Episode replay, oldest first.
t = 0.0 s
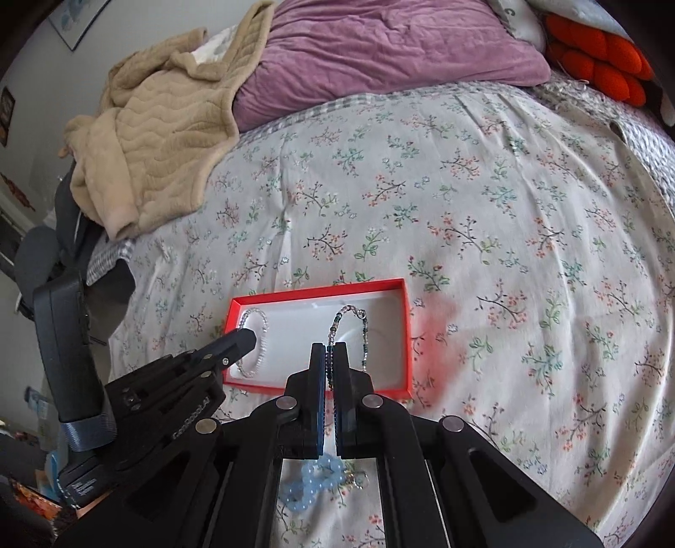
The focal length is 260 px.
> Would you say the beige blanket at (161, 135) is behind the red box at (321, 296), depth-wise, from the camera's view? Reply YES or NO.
YES
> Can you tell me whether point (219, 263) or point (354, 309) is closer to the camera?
Point (354, 309)
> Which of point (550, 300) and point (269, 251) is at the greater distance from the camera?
Point (269, 251)
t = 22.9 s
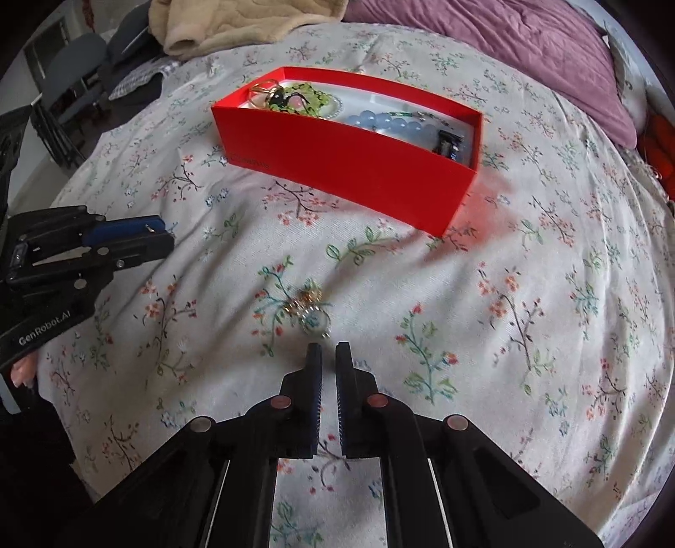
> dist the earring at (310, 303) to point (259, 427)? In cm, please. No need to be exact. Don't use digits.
Eight centimetres
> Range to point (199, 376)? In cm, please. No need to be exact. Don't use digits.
Twelve centimetres
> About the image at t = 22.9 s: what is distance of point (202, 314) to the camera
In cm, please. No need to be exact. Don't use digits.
Thirteen centimetres
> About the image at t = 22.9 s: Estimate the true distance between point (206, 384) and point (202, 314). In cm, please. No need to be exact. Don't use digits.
Four centimetres
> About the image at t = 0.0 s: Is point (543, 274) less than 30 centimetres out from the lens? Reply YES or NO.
YES
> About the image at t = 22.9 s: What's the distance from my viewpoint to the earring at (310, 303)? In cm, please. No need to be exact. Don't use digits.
Fourteen centimetres
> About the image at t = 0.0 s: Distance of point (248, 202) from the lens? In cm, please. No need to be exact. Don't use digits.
Forty-one centimetres
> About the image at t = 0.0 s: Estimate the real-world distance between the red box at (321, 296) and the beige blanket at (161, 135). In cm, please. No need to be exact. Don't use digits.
Seventy-two centimetres
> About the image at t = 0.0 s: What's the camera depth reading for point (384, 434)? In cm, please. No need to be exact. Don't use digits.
Six centimetres
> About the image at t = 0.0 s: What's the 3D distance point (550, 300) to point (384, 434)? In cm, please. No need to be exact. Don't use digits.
Twenty-four centimetres
